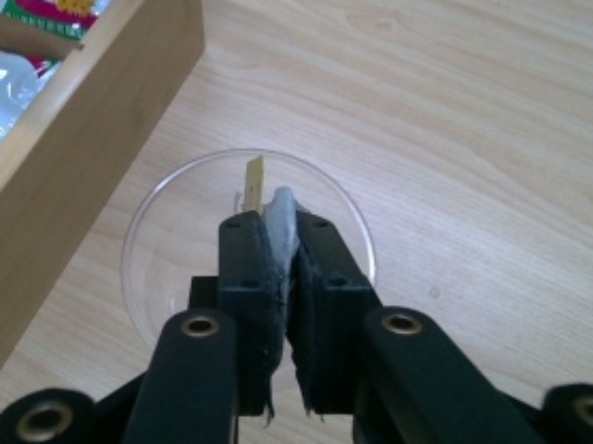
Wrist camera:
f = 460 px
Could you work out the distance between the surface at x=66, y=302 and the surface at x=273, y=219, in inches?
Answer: 5.8 inches or so.
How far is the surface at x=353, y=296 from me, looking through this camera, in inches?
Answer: About 3.0 inches.
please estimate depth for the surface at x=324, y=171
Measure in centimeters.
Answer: I'd say 25.0 centimeters.
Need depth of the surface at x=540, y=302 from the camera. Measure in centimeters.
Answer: It's 23.8 centimeters away.
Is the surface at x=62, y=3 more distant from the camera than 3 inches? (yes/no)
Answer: Yes
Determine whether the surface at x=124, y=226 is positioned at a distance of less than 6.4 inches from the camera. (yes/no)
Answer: No
